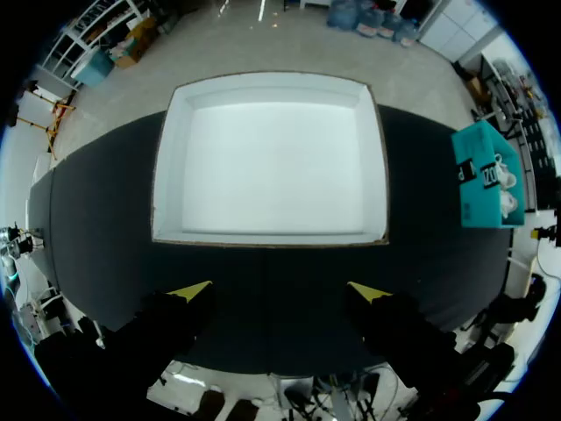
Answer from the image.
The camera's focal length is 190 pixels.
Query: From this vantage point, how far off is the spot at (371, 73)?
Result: 0.390 m
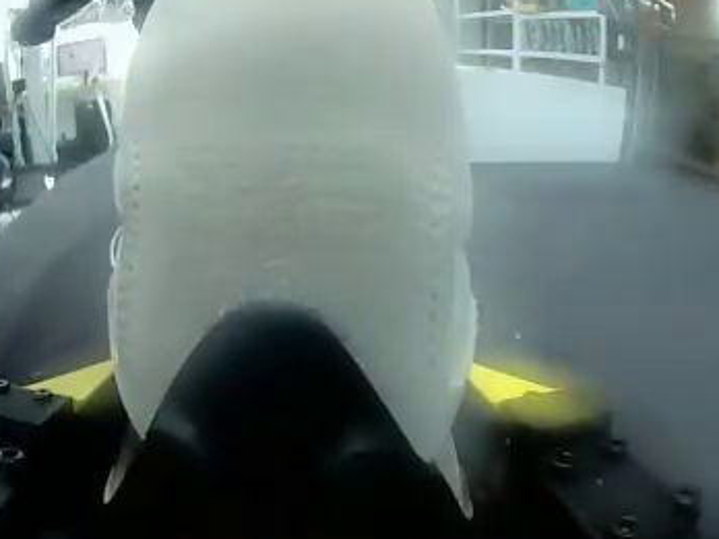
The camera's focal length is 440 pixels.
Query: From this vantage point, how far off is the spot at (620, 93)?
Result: 0.471 m
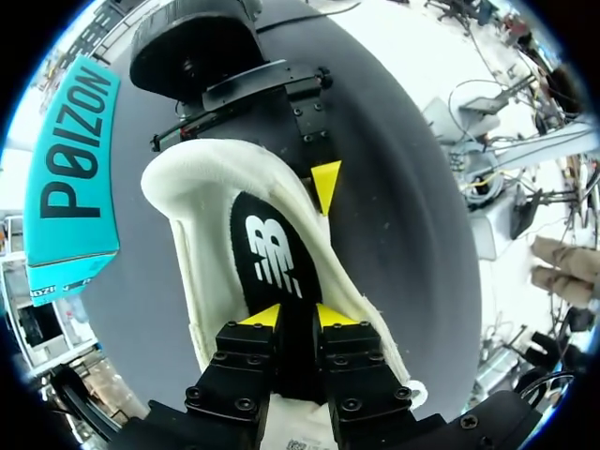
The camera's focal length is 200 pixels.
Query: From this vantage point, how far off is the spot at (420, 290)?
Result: 0.157 m
